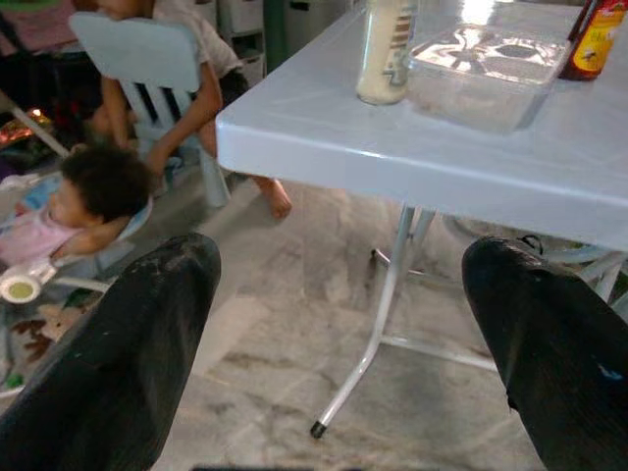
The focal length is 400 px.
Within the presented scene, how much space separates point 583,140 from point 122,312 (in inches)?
15.80

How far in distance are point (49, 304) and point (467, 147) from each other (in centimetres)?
108.6

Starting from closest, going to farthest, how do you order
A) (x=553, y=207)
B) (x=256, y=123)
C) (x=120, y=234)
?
(x=553, y=207)
(x=256, y=123)
(x=120, y=234)

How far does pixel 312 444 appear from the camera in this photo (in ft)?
2.821

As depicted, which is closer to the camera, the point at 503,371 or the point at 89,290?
the point at 503,371

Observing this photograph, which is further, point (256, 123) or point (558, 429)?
point (256, 123)

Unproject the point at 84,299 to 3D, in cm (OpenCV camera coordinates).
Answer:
(-62.4, 17.0, 104.9)

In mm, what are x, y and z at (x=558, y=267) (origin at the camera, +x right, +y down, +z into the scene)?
(48, 6, 81)

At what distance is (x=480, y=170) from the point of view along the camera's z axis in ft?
1.005

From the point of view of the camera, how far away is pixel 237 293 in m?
1.158

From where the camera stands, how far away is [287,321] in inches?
43.03

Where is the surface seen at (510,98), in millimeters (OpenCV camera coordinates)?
(153, -111, 323)

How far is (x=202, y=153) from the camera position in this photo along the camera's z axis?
134.2cm

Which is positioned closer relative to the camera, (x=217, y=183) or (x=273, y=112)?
(x=273, y=112)

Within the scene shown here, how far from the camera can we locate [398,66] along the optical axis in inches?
14.23

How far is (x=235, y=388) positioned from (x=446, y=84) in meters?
0.837

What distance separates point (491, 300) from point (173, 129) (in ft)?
4.167

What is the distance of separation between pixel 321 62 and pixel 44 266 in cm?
72.8

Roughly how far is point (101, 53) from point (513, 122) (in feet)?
3.895

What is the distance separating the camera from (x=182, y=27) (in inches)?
39.59

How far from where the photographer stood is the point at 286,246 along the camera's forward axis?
1.317 m

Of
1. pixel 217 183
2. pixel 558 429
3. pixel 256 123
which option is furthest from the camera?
pixel 217 183

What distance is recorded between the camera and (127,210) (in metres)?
0.934
